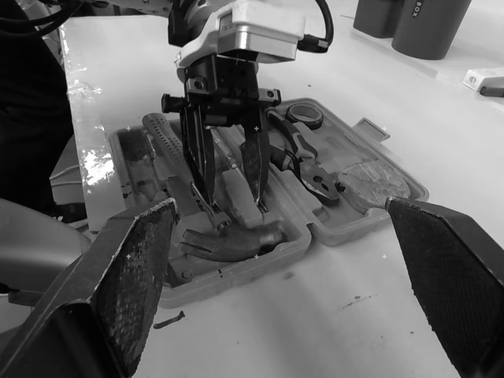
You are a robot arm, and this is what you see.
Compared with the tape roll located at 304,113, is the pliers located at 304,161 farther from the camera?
No.
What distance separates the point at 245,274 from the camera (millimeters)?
Approx. 204 mm.
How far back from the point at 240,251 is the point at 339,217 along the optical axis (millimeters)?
Approx. 39 mm.
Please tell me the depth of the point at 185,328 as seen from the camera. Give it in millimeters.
Approx. 189 mm.
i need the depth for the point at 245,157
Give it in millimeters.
Approx. 267 mm.
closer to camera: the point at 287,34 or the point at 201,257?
The point at 287,34.
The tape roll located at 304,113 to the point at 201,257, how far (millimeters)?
Approx. 230 mm.
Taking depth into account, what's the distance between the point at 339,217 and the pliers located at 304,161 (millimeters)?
Approx. 68 mm.
